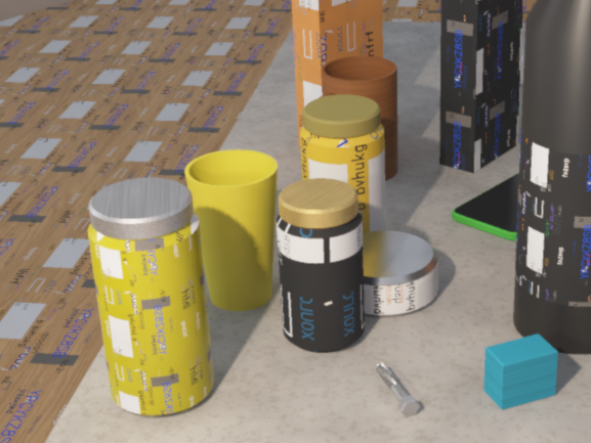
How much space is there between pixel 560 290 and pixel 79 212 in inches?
84.12

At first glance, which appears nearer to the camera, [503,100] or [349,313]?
[349,313]

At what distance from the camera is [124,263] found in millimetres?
725

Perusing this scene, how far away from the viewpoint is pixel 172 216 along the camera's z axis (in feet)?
2.371

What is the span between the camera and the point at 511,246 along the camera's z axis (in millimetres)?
976

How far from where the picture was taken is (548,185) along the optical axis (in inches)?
30.68

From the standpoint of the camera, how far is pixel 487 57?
107.2cm

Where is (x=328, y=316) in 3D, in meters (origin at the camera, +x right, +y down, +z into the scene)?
(0.023, 0.067, 0.823)

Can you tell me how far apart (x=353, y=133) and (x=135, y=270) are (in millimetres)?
249

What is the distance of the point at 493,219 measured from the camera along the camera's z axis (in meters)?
1.003

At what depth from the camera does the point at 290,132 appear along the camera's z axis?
4.016ft

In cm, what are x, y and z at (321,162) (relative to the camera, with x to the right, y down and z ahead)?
(2.0, -4.7, 91.5)

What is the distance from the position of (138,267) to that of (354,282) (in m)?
0.171

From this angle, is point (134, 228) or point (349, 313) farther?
point (349, 313)

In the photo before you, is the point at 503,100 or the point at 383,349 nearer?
the point at 383,349

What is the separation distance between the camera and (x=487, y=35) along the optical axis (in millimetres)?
1061

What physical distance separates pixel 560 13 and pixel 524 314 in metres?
0.226
